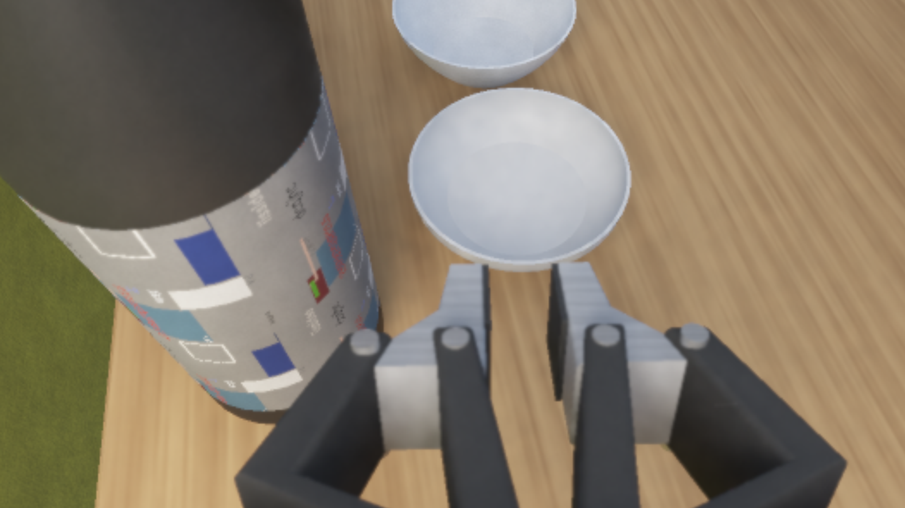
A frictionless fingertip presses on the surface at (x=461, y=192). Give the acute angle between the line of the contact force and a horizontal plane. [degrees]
90 deg
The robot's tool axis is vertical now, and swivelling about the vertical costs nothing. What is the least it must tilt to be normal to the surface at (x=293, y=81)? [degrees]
90 deg
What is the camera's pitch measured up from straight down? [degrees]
31 deg
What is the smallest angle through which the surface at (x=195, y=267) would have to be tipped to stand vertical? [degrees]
0 deg
